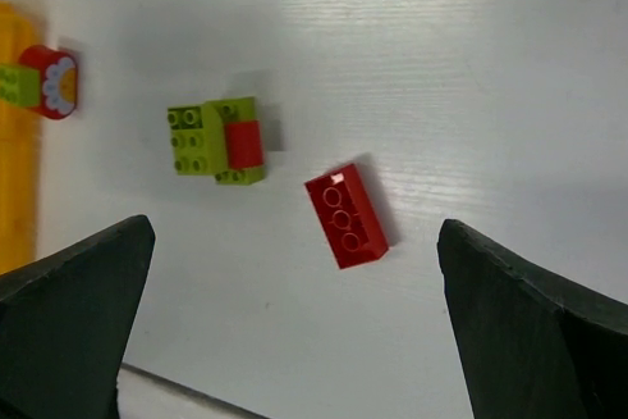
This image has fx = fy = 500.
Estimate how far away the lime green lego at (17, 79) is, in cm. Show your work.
Actual size ~ 3.4 cm
Edges: (17, 64), (17, 105)
Size in pixels = 105 - 64 = 41 px
Depth = focal length * actual size / size in pixels = 500 * 3.4 / 41 = 41.5 cm
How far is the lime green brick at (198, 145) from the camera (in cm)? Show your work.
Actual size ~ 4.5 cm
Edges: (193, 106), (202, 175)
Size in pixels = sqrt((202 - 193)**2 + (175 - 106)**2) = 70 px
Depth = focal length * actual size / size in pixels = 500 * 4.5 / 70 = 32.1 cm
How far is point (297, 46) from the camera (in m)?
0.34
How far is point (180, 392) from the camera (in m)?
0.49
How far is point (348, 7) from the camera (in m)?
0.32
